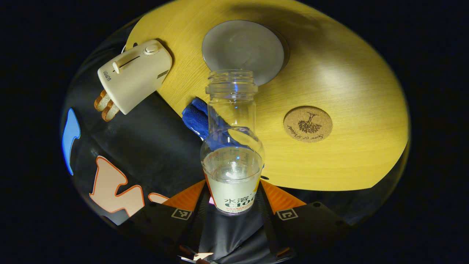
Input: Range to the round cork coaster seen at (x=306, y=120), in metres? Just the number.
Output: 0.169
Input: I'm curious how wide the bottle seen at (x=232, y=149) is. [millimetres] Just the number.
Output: 49
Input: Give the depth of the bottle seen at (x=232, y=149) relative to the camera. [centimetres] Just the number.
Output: 8.7
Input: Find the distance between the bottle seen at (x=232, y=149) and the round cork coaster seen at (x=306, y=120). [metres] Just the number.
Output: 0.153
